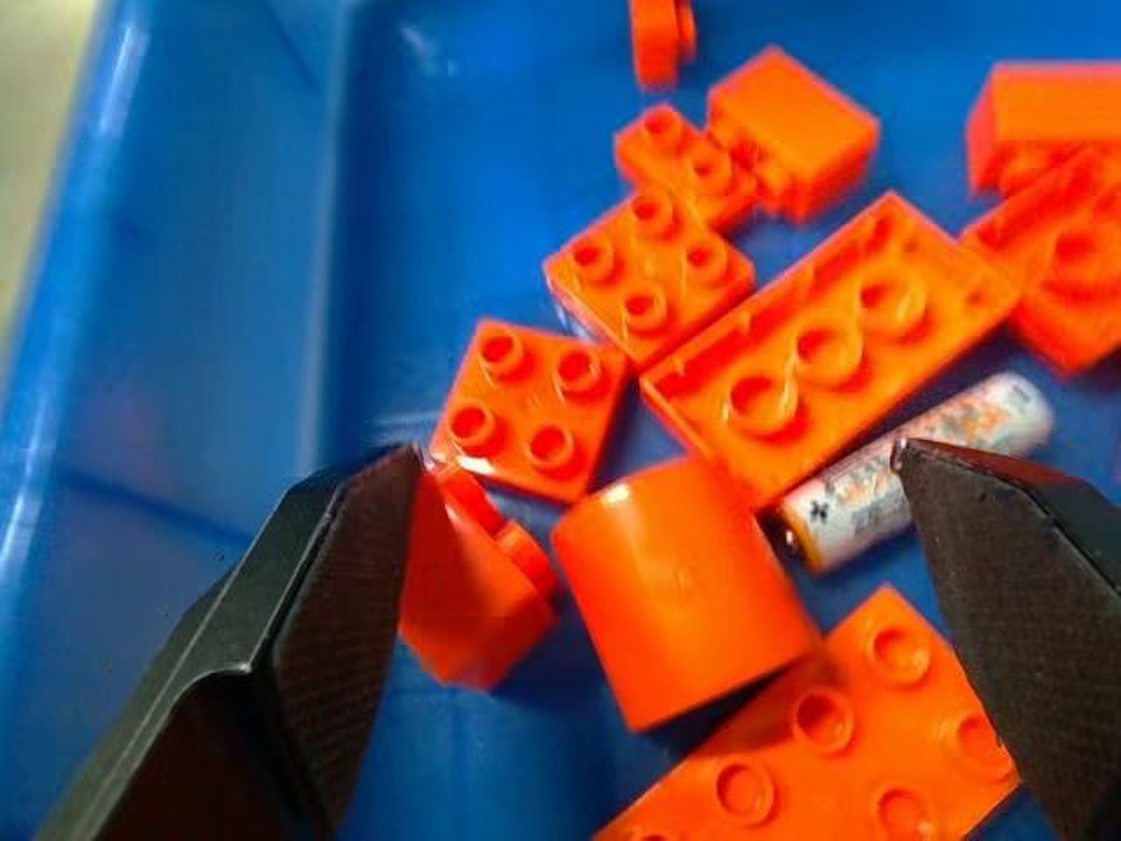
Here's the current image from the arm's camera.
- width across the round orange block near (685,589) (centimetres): 2.9
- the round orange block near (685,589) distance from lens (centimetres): 9.5
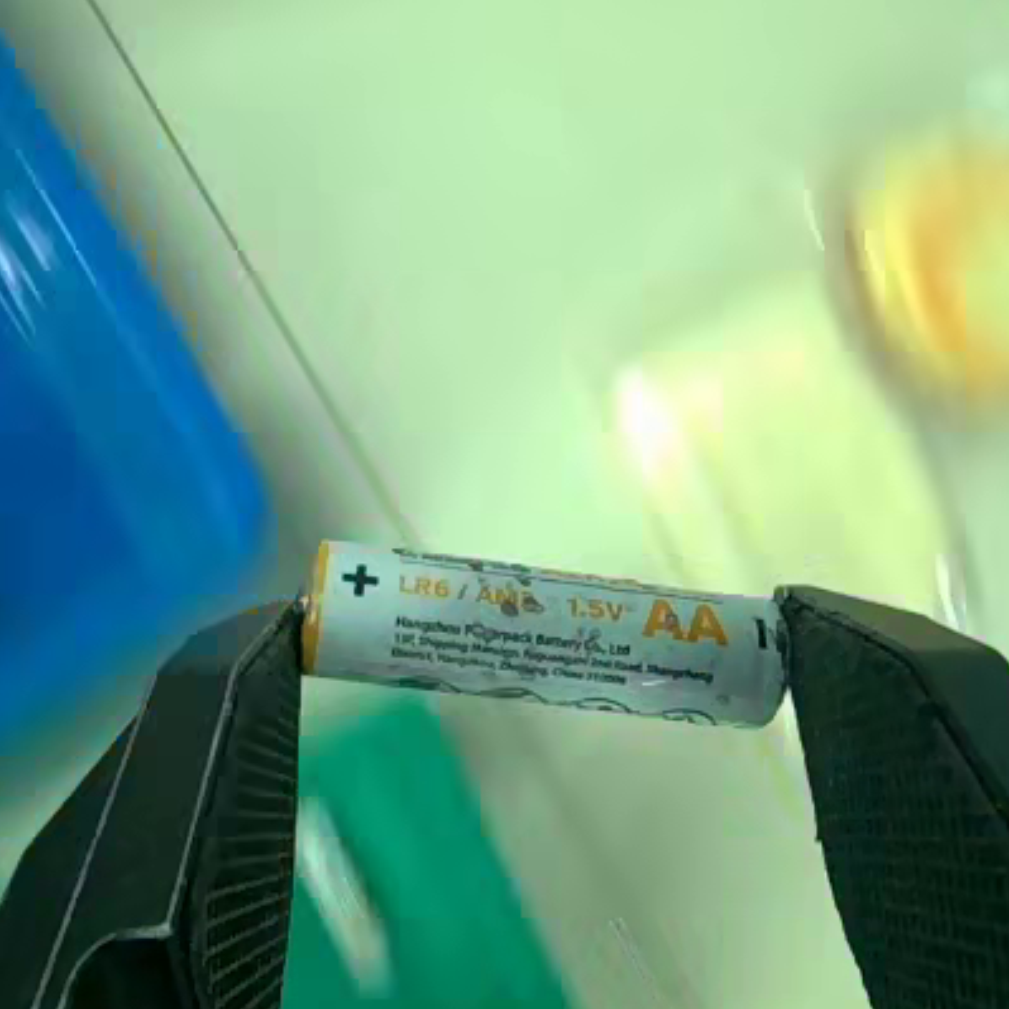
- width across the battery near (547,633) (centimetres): 1.3
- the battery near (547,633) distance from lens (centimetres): 10.1
